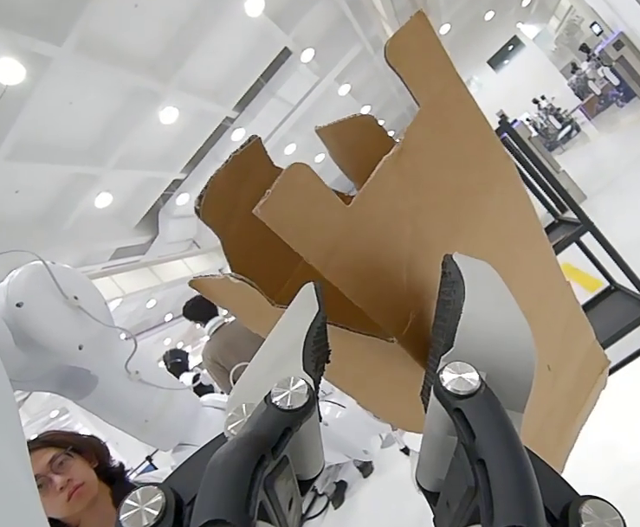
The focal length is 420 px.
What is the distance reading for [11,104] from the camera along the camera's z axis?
3.28m

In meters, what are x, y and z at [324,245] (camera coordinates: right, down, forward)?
(0.000, -0.004, 0.132)

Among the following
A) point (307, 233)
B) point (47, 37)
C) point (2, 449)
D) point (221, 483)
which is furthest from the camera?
point (47, 37)

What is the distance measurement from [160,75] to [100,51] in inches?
23.48

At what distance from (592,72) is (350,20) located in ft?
9.38

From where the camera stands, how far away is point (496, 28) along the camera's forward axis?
5093 mm

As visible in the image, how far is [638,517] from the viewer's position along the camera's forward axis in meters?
0.32

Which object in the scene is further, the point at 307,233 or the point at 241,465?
the point at 307,233

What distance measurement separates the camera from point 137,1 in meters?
3.29

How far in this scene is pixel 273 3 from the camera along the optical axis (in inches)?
160.74

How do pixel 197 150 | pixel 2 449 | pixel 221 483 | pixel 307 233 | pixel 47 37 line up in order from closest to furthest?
pixel 221 483 < pixel 307 233 < pixel 2 449 < pixel 47 37 < pixel 197 150

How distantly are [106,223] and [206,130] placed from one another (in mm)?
1508

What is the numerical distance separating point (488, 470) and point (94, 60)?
4.10 m

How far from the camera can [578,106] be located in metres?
4.50

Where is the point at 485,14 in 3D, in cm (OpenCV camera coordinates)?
(202.5, -316.5, 510.1)

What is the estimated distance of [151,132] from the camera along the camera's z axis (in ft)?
14.48

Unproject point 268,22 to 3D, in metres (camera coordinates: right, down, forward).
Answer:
(-0.540, -2.321, 4.228)

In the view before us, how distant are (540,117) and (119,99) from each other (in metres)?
4.46

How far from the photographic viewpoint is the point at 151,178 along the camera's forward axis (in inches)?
191.16

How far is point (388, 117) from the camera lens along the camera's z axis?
5.80m

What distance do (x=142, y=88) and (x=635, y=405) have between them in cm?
432.7

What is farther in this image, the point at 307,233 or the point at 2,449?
the point at 2,449

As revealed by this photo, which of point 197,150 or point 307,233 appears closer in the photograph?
point 307,233
